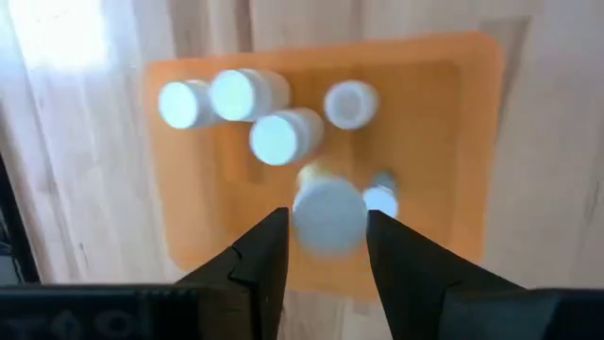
Input: Tell me if pixel <387, 286> is farther away than pixel <195, 132>. (yes/no)
Output: no
Input: How far away does pixel <455, 33> sit from the point where this was shot? Tell me briefly.
Output: Roughly 22.9 centimeters from the viewpoint.
Input: depth of pixel <277, 261>
Tell me briefly.
Output: 8.1 centimeters from the camera.
Input: am i right that pixel <477, 215> is further from camera than pixel <282, 246>
(yes/no)
Output: yes
Input: If I'm looking through this camera, how far away is pixel <393, 59>? Tell me briefly.
Output: 24.6 centimeters, roughly.
